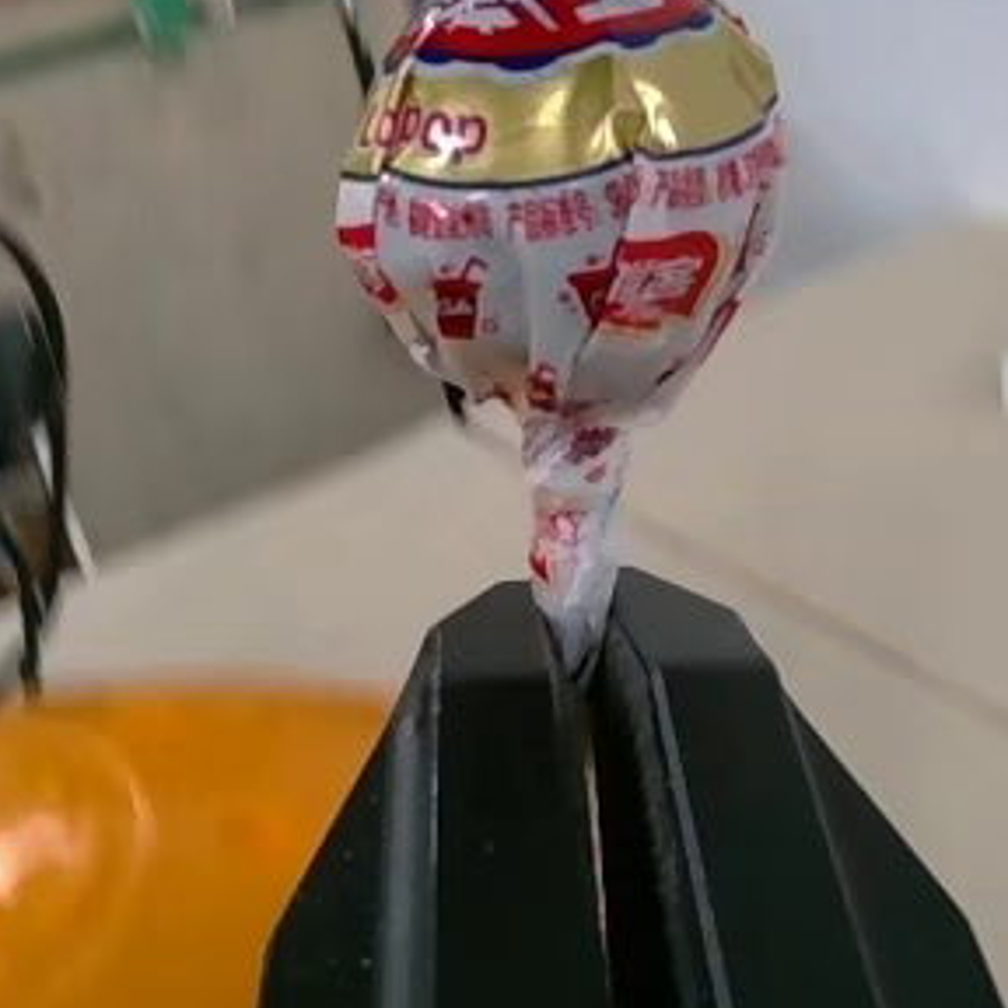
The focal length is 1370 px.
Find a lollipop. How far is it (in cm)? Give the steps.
Pixel: (558, 197)
Endpoints: (341, 193), (703, 352)
Span in the image = √((703 − 341)² + (352 − 193)²) = 395 px
True span ≈ 2.7 cm
Depth = focal length × true span / span in the image = 1370 × 2.7 / 395 = 9.4 cm
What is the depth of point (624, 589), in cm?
9.5
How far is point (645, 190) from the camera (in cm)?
8.7
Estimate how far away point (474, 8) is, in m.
0.09
